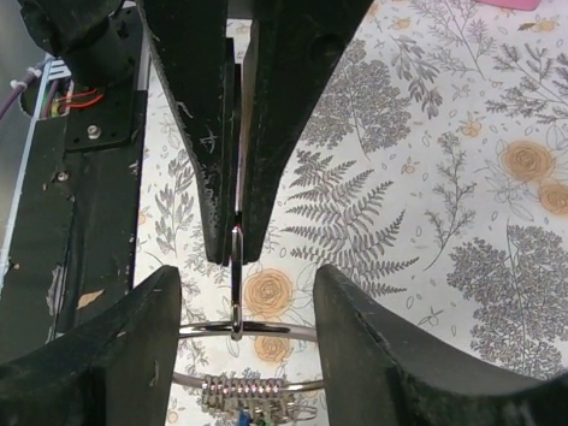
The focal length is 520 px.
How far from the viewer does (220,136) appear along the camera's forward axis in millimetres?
131

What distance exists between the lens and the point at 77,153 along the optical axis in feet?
1.66

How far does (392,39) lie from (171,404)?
1.300 ft

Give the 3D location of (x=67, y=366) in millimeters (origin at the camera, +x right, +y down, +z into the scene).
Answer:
(-32, 23, 76)

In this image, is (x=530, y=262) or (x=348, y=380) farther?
(x=530, y=262)

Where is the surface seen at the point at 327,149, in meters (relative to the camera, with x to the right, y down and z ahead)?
(0.038, -0.057, 0.471)

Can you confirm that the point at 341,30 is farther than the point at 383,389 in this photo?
Yes

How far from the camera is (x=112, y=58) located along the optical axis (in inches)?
20.28

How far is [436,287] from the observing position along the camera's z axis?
398 mm

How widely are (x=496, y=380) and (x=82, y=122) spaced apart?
1.703ft

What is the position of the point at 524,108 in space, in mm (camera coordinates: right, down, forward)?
(207, -90, 464)

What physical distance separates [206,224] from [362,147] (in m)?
0.33

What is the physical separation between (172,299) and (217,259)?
0.04 m

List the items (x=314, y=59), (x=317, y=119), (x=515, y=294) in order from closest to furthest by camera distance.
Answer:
(x=314, y=59) → (x=515, y=294) → (x=317, y=119)

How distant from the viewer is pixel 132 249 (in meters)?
0.45

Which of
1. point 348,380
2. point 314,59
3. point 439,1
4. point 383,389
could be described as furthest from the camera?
point 439,1

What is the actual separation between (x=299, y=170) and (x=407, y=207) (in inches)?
3.89

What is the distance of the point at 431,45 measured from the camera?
1.687 feet

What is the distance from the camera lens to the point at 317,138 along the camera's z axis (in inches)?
18.85

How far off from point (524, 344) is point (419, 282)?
81mm

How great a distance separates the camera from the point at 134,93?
0.53 metres

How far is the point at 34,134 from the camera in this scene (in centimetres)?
52.9
